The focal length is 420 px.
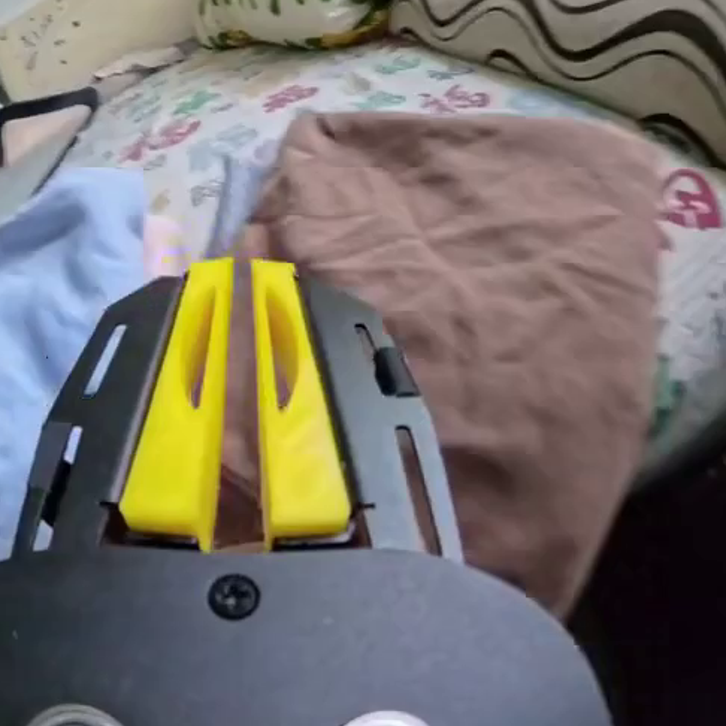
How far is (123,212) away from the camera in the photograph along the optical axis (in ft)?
0.93

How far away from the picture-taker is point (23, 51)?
1.38 metres

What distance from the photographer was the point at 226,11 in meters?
1.16

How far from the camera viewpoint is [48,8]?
129.4 cm

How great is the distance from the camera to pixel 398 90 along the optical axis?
0.71 metres

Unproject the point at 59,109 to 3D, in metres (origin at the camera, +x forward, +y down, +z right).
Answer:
(1.290, -1.098, -1.303)

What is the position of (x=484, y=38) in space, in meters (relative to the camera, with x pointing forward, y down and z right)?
(0.660, -0.589, 0.280)

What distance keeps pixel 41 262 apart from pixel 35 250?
2.2 centimetres

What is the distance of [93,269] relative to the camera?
0.27m

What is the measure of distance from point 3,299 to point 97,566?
34.8cm

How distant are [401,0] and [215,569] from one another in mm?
1196

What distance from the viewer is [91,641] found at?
0.04 m

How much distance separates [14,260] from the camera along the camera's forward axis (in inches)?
11.24

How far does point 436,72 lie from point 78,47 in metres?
2.16

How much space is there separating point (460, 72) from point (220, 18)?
116.3 centimetres

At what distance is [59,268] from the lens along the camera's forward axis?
0.28 meters

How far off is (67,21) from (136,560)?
273.8cm

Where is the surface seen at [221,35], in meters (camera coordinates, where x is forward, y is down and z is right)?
(1.307, -1.325, -0.504)
